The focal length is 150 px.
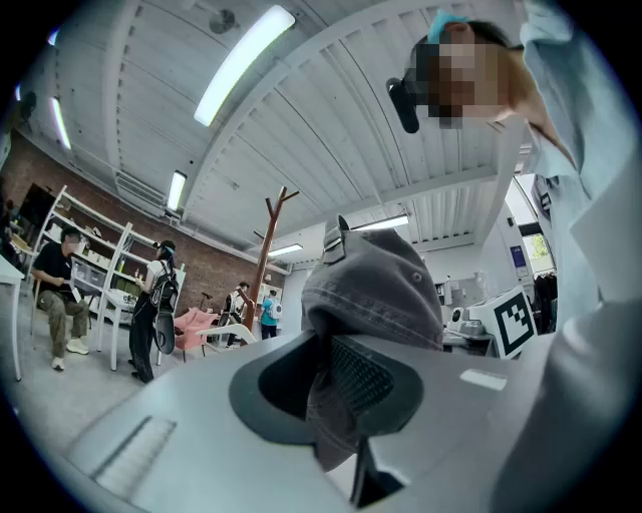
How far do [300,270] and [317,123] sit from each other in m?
4.222

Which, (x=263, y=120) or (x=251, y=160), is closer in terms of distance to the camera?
(x=263, y=120)

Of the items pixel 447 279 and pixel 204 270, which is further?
pixel 204 270

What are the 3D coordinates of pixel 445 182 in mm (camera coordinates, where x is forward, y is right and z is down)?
(1573, 1676, -985)

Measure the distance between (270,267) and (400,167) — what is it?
14.313ft

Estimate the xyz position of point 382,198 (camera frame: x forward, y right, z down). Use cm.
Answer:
(210.0, 92.6, -86.0)

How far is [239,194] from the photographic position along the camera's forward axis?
2.418 meters

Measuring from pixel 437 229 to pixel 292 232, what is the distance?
10.114 feet

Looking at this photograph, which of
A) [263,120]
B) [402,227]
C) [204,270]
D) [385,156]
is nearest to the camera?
[263,120]

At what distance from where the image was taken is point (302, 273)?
4.940 m

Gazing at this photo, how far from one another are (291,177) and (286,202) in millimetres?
585

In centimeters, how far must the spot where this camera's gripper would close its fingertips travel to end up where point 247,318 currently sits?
49.8

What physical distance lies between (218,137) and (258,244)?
2908 millimetres

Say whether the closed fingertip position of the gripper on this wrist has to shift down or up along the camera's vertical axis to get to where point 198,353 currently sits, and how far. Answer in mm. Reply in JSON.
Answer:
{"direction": "down", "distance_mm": 1763}

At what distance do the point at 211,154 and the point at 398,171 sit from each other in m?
2.435

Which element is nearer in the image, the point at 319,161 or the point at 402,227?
the point at 319,161

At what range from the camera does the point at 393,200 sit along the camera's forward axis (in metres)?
2.018

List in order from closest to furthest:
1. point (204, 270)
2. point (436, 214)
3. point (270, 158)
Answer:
point (270, 158), point (436, 214), point (204, 270)

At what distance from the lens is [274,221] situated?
65.8 cm

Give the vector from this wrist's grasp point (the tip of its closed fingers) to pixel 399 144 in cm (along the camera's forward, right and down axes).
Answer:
(127.0, 88.9, -132.4)

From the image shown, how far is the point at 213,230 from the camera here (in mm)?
3637

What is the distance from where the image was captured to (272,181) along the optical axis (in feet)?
6.976

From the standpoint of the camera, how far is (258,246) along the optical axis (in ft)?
13.306

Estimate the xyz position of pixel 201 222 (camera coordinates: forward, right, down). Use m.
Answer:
(3.269, -3.086, -0.857)

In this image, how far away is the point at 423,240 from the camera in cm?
315.7

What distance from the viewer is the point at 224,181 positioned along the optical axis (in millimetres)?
2116

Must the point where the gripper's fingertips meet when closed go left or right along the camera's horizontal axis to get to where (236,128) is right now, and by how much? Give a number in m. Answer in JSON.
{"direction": "left", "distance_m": 0.965}
